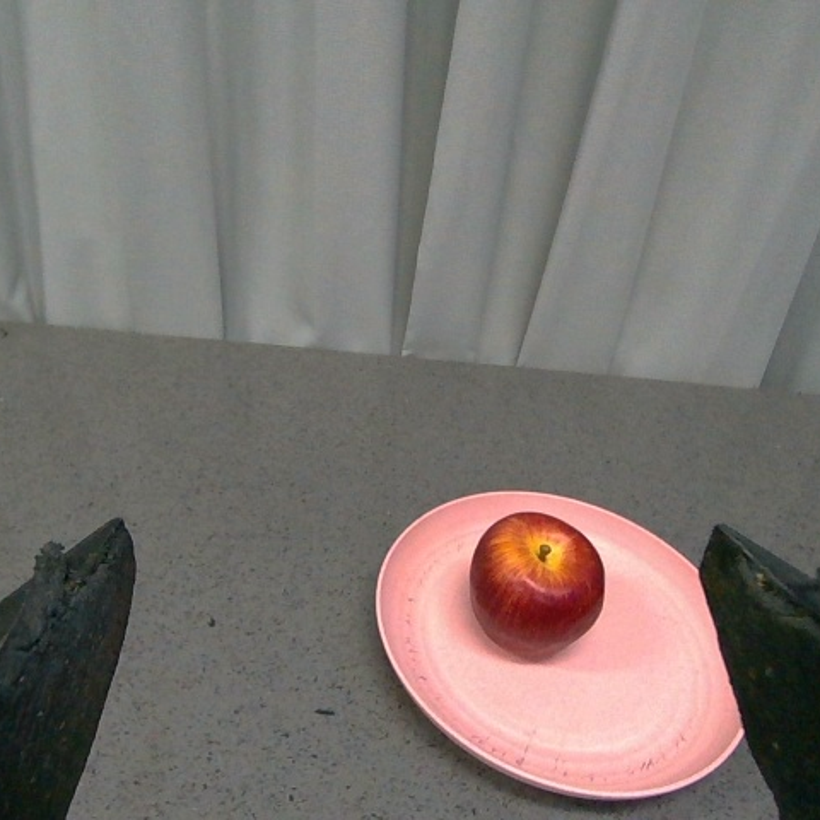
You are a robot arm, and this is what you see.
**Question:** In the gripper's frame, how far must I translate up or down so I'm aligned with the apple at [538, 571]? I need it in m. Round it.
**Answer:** down by 0.20

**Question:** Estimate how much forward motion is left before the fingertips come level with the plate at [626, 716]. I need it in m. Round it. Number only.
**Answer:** 0.17

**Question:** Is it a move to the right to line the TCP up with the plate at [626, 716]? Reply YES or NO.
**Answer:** YES.

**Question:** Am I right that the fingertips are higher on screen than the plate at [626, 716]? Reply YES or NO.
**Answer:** YES.

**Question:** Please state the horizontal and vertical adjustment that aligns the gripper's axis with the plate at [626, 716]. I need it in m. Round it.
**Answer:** right by 0.15 / down by 0.27

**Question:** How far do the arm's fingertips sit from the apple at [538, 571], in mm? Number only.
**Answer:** 312

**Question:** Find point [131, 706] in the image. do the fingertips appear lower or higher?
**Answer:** Higher.

